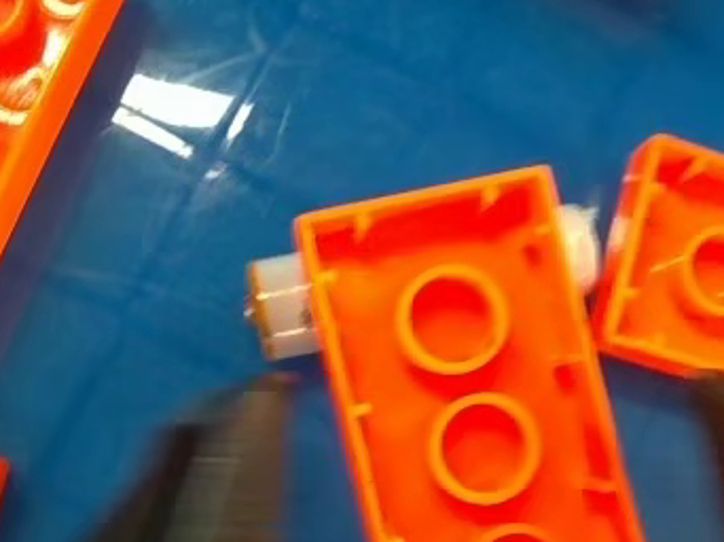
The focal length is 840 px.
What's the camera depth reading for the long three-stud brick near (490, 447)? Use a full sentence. From where the picture was taken, the long three-stud brick near (490, 447) is about 0.098 m away.
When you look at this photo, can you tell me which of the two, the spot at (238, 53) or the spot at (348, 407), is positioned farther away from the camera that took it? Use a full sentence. Of the spot at (238, 53) and the spot at (348, 407), the camera is farther from the spot at (238, 53).
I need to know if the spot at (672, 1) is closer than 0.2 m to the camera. yep
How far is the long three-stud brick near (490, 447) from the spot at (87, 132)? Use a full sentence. The segment joining the long three-stud brick near (490, 447) and the spot at (87, 132) has a length of 0.071 m.
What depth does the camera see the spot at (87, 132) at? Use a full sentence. From the viewpoint of this photo, the spot at (87, 132) is 0.120 m away.
